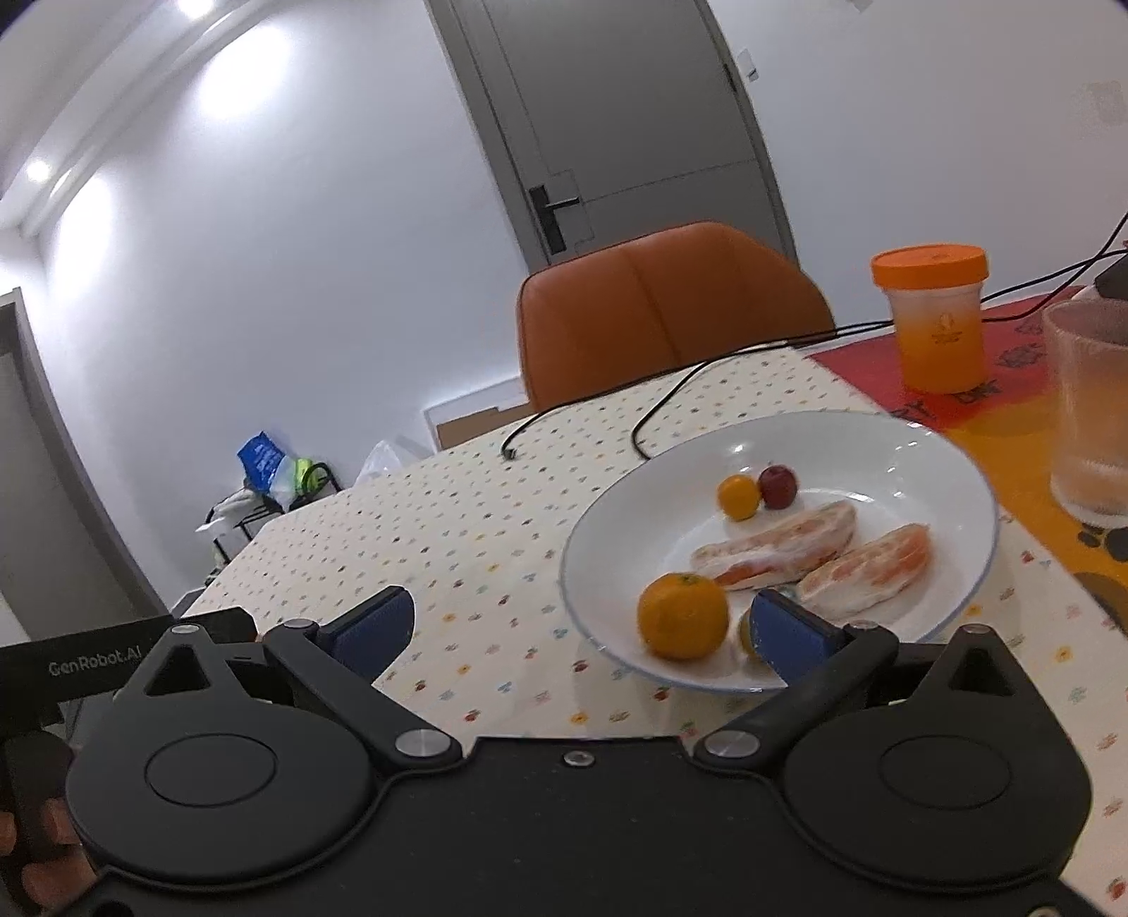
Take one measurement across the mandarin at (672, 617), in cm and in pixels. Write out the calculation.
Physical size ≈ 3.7 cm
Opposite edges: (636, 617), (730, 617)
Apparent size = 730 − 636 = 94 px
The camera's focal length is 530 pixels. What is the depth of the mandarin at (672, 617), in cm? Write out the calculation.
Distance from the camera = focal length × physical size / apparent size = 530 × 3.7 / 94 = 20.9 cm
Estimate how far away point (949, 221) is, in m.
0.738
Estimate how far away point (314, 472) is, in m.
1.795
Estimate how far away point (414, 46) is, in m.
1.281
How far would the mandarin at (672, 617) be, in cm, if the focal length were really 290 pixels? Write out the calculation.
Distance from the camera = focal length × physical size / apparent size = 290 × 3.7 / 94 = 11.4 cm
